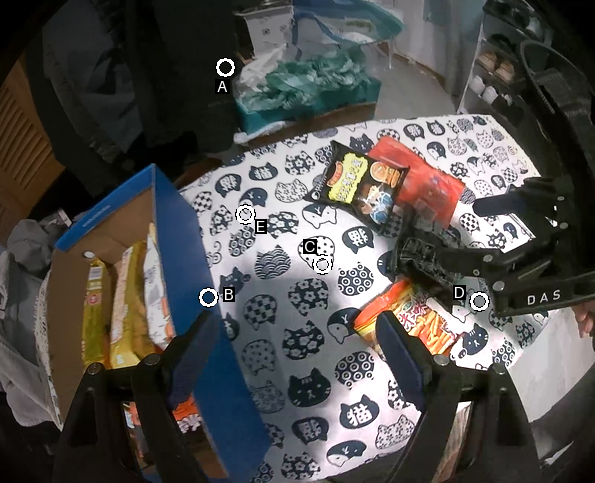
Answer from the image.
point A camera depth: 30.5 cm.
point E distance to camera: 27.0 cm.
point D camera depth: 20.7 cm.
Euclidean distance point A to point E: 30.3 cm.
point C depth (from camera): 24.4 cm.
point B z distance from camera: 21.9 cm.
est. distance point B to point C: 12.5 cm.
